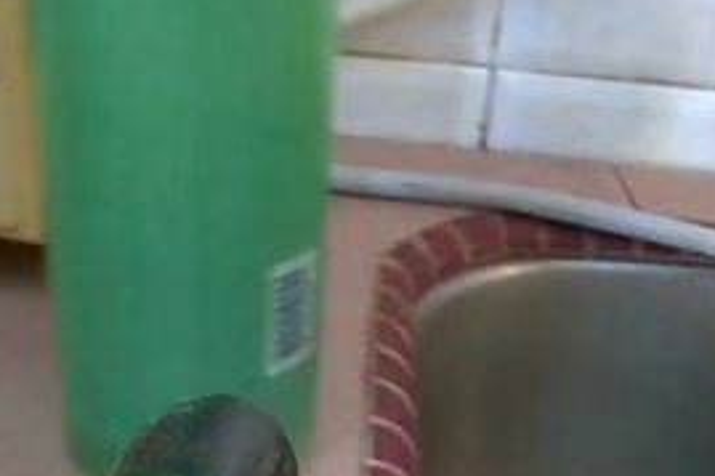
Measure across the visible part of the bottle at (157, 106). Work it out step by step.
Actual size ≈ 5.5 cm
Edge pixels: (41, 106), (328, 106)
Size in pixels = 328 - 41 = 287 px
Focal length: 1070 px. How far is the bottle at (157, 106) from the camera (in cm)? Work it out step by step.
Distance from the camera = focal length × actual size / size in pixels = 1070 × 5.5 / 287 = 20.5 cm
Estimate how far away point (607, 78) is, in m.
0.460
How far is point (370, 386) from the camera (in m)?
0.291
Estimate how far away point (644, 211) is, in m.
0.433
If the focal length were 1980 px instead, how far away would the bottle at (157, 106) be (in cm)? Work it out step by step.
Distance from the camera = focal length × actual size / size in pixels = 1980 × 5.5 / 287 = 37.9 cm
